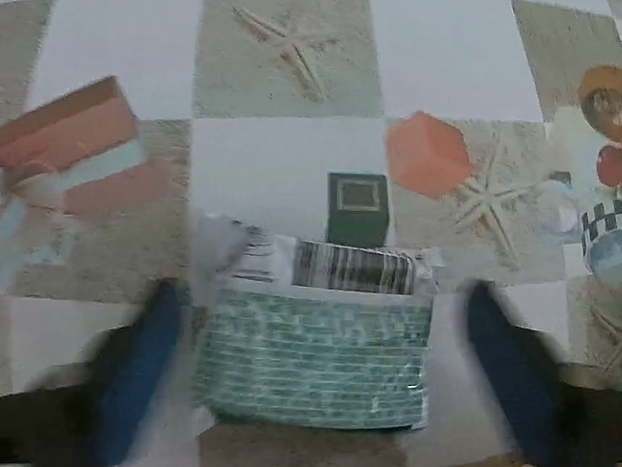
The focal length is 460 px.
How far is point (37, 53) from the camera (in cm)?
15.2
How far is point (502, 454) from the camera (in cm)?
12.8
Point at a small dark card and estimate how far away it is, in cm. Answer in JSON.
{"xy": [357, 206], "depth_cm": 14.8}
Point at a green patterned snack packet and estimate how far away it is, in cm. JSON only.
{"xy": [313, 351], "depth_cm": 10.8}
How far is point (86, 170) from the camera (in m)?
0.142
